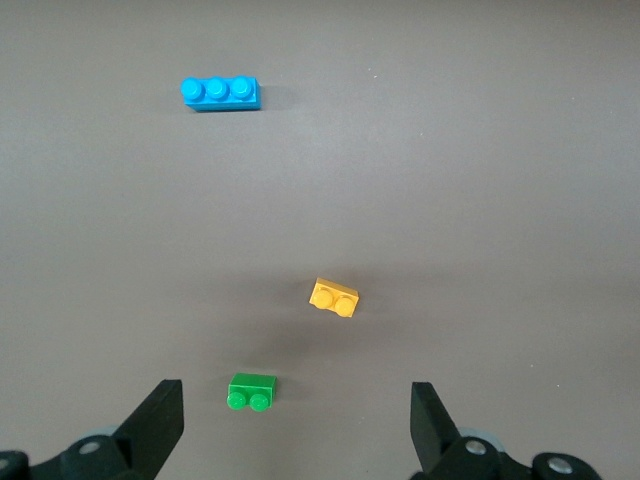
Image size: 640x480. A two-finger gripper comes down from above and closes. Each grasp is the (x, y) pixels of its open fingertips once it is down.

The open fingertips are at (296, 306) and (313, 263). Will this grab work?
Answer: No

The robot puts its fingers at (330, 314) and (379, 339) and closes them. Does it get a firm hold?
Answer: No

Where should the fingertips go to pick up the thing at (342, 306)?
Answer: [[328, 312], [340, 279]]

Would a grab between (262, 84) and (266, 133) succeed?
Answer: No

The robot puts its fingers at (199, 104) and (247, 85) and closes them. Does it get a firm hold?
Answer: No

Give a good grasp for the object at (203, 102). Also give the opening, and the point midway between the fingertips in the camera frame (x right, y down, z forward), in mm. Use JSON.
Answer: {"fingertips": [[222, 74], [224, 114]], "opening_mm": 51, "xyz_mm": [-132, -198, 510]}

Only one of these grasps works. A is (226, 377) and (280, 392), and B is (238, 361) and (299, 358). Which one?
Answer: A

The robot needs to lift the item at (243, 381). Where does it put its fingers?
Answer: [[222, 386], [282, 392]]

